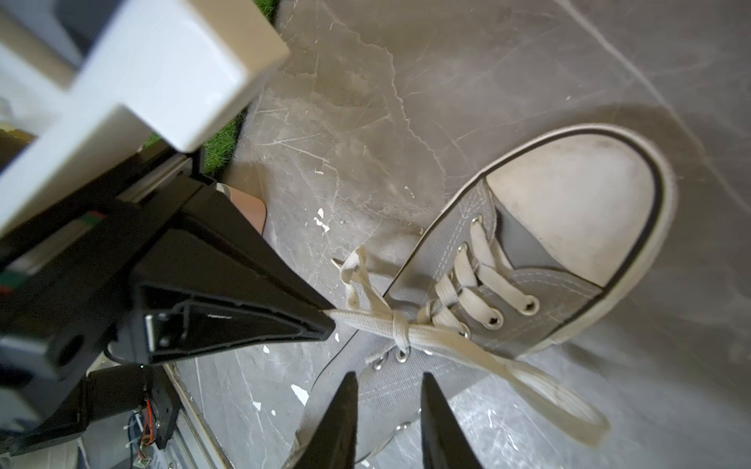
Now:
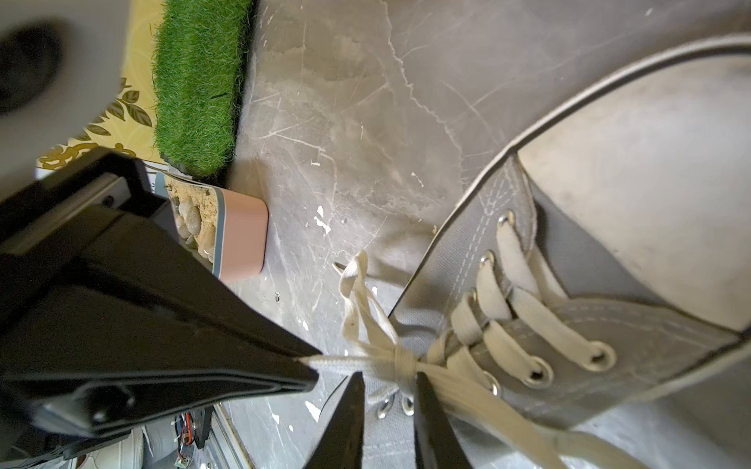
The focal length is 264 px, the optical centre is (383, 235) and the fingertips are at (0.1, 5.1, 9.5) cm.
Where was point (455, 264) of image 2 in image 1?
[439, 254]
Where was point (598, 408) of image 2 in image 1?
[530, 343]
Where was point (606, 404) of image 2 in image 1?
[534, 339]
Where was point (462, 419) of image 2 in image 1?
[445, 356]
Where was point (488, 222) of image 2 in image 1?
[464, 223]
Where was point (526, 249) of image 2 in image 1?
[489, 239]
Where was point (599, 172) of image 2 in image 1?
[533, 192]
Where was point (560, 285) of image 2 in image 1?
[508, 261]
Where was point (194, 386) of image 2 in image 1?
[238, 325]
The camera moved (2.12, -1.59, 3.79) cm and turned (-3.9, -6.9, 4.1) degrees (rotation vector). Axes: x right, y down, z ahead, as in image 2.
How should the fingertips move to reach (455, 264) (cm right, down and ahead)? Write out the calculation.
Match in image 1: (439, 254)
Lens distortion: small
With the camera's turn undone = (439, 254) rotated by (3.9, 6.9, -4.1) degrees = (474, 231)
Disparity in y = 231 - 264 = -33 px
Pixels from centre = 231 - 235 = -4 px
Depth = (focal length * move down - pixels from centre * move ahead) / disparity = (264 * (-1.59) - (-4) * 3.79) / (-33) = (-419.76 - (-15.16)) / (-33) = -404.6 / (-33) = 12.3 cm
Right of the camera ~ 3.4 cm
Down from the camera ~ 1.2 cm
From the fingertips = (right, down, depth) - fingertips = (3.4, 1.2, 12.3) - (0.1, 5.1, 9.5) = (3.3, -3.9, 2.8) cm
Between the fingers? no
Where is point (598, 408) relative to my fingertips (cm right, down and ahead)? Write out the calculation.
Match in image 1: (530, 343)
Lens distortion: small
With the camera's turn undone = (530, 343) rotated by (3.9, 6.9, -4.1) degrees = (578, 318)
Disparity in y = 318 - 408 = -90 px
Pixels from centre = 318 - 235 = 83 px
Depth = (focal length * move down - pixels from centre * move ahead) / disparity = (264 * (-1.59) - 83 * 3.79) / (-90) = (-419.76 - 314.57) / (-90) = -734.33 / (-90) = 8.2 cm
Right of the camera ~ 6.7 cm
Down from the camera ~ 5.0 cm
From the fingertips = (right, down, depth) - fingertips = (6.7, 5.0, 8.2) - (0.1, 5.1, 9.5) = (6.6, -0.1, -1.3) cm
Between the fingers? no
